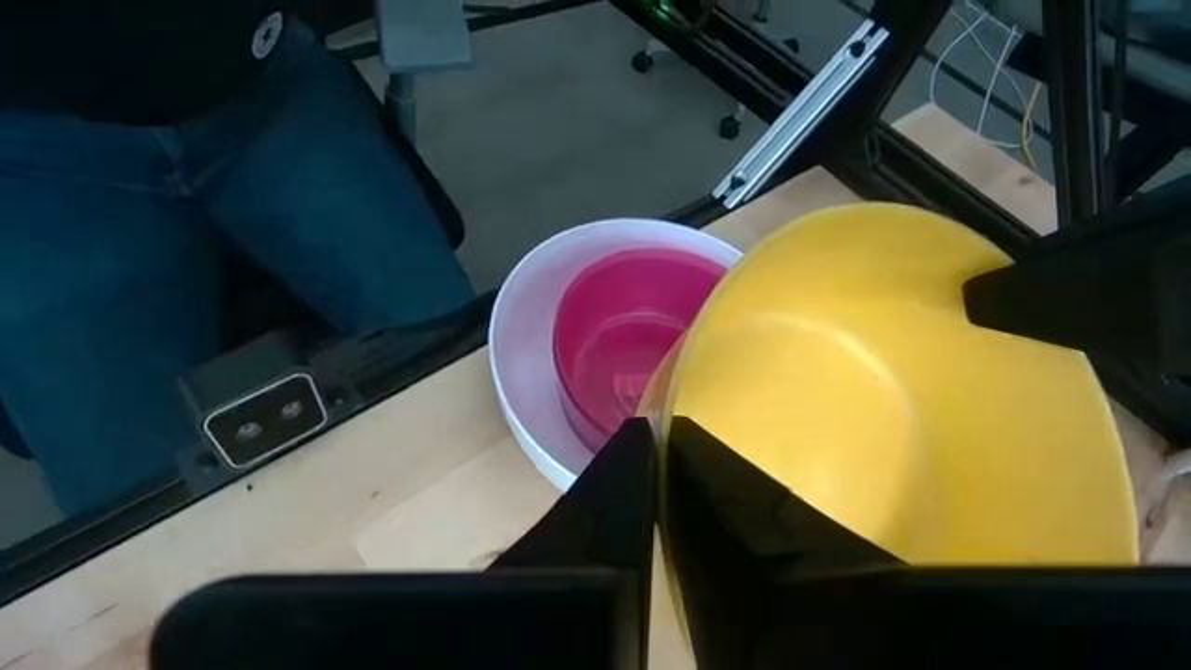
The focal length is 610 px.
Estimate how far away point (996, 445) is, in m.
0.155
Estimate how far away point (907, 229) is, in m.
0.139
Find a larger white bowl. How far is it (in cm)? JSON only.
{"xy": [581, 244], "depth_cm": 31.2}
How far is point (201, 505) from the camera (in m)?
0.261
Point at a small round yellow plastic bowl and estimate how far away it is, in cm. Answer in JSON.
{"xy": [923, 419], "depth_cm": 16.2}
